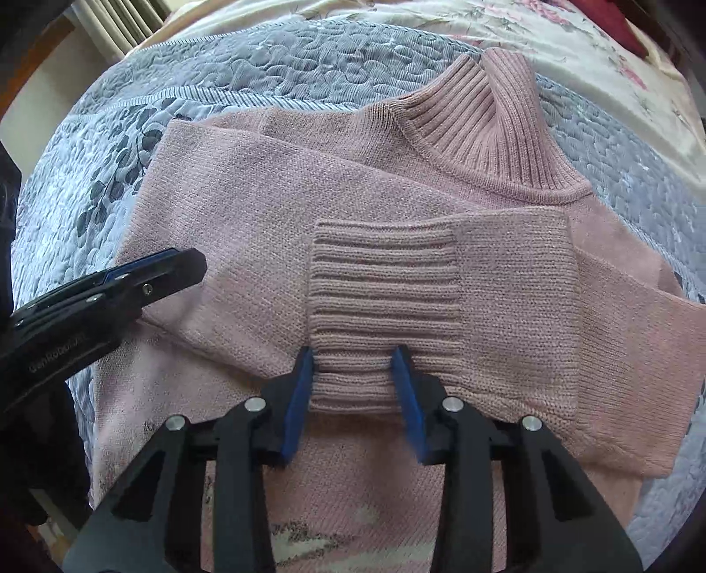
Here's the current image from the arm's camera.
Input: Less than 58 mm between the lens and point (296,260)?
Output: nope
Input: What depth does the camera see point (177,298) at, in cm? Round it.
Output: The depth is 13 cm.
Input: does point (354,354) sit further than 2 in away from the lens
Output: yep
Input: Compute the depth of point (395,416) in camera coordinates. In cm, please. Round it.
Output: Depth: 12 cm.
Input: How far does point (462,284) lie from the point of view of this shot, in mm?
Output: 121 mm.
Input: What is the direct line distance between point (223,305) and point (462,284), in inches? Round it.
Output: Estimated: 5 in.
